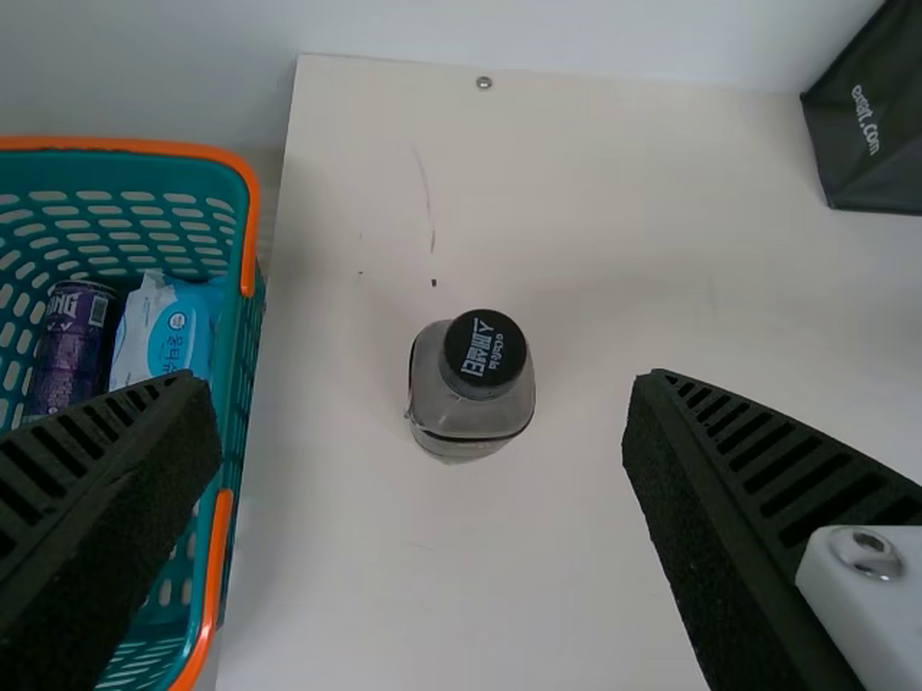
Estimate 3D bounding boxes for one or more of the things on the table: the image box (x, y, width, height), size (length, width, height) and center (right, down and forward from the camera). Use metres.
1. clear bottle with black cap: [406, 310, 130, 154], [0.059, 0.055, 0.167], [0.001, 0.037, 0.324] m

